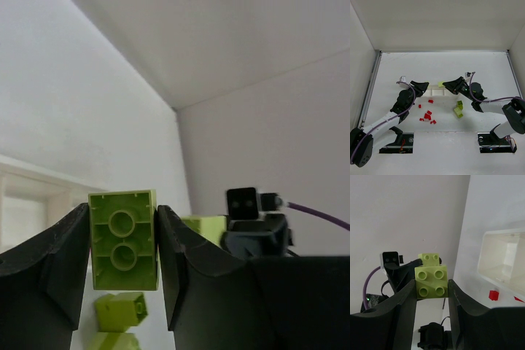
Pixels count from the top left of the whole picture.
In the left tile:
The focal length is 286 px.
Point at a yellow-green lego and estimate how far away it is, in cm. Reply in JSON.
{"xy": [122, 239], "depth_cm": 13.6}
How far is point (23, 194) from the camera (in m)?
0.305
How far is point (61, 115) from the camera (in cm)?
40.6
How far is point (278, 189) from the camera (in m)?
0.767
